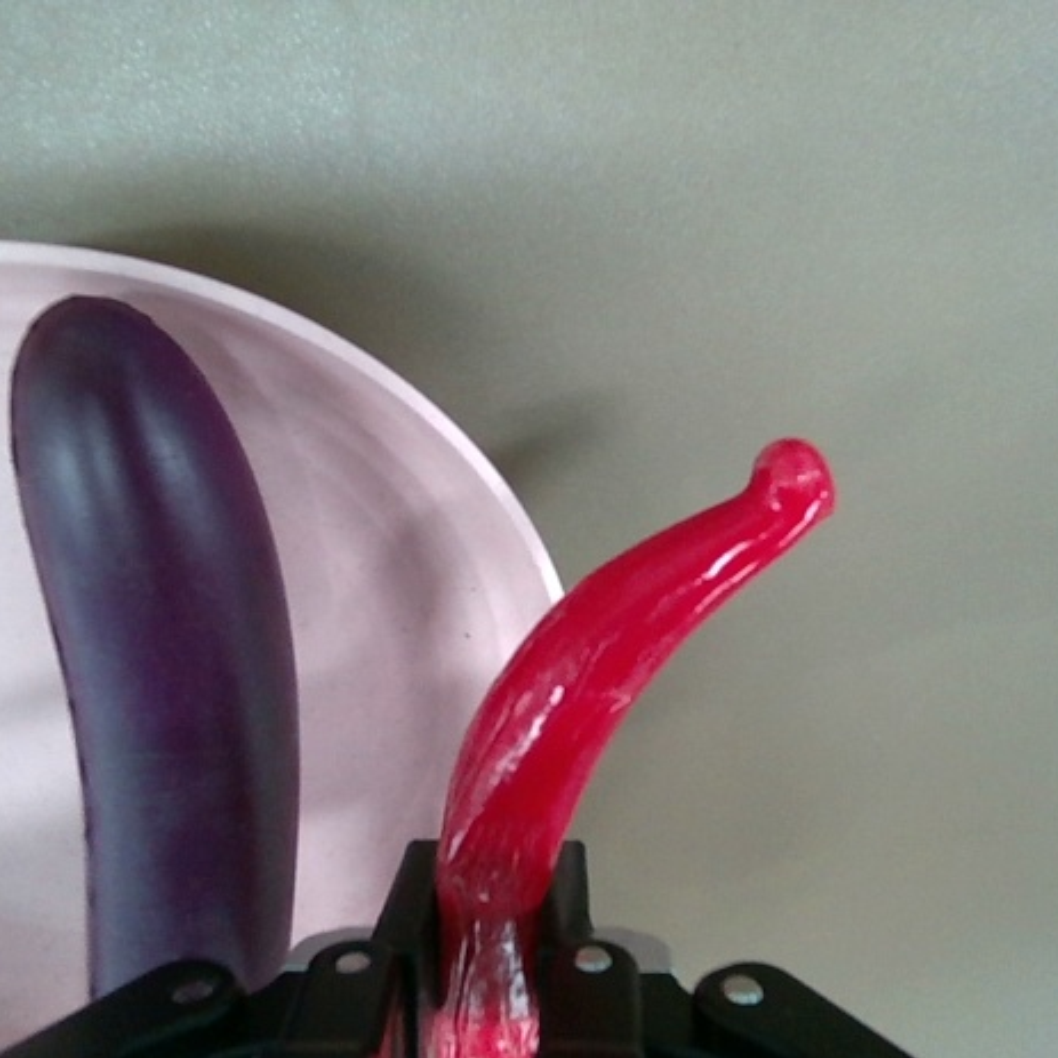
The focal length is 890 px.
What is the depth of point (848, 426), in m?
0.219
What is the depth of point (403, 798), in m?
0.212
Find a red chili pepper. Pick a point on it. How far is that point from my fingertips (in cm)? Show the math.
Where the fingertips would meet: pixel (493, 893), depth ~ 16.4 cm
Red chili pepper: pixel (588, 663), depth ~ 12.9 cm
Forward = object depth - fingertip depth = 12.9 - 16.4 = -3.5 cm
Right of the fingertips ~ 1.6 cm
Down from the fingertips ~ -4.7 cm
Distance = sqrt(forward**2 + right**2 + down**2) = sqrt((-3.5)**2 + 1.6**2 + (-4.7)**2) = 6.1 cm
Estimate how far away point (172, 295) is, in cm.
14.5
